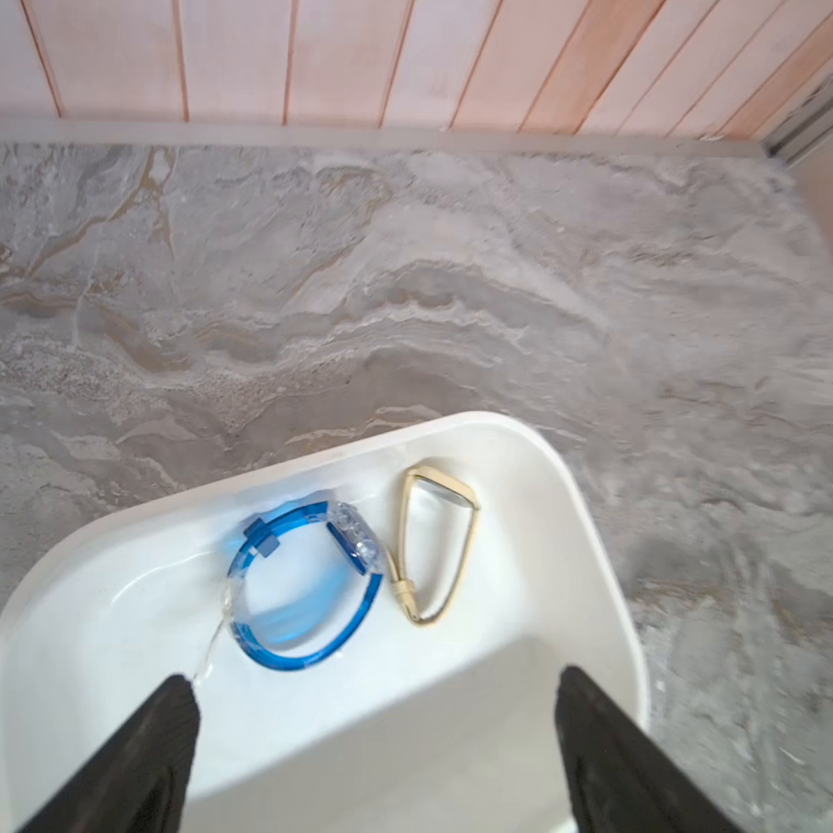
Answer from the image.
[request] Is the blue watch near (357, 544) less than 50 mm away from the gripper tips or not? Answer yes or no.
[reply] No
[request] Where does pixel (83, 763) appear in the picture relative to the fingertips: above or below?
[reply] In the picture, pixel (83, 763) is below the fingertips.
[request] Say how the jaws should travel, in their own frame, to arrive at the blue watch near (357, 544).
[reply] In gripper coordinates, the offset from the fingertips to the blue watch near (357, 544) is 8 mm left, 52 mm down and 103 mm forward.
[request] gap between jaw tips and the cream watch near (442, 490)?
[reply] The straight-line distance between the gripper tips and the cream watch near (442, 490) is 147 mm.
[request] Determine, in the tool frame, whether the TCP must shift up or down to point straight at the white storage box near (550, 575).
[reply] For pointing at the white storage box near (550, 575), the required vertical shift in gripper coordinates is down.
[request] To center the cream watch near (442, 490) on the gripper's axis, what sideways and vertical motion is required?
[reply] The alignment correction needed for the cream watch near (442, 490) in the gripper frame is 34 mm right and 46 mm down.
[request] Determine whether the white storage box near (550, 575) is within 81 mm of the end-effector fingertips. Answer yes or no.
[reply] No
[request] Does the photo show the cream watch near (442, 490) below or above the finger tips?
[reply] In the photo, the cream watch near (442, 490) is above the finger tips.
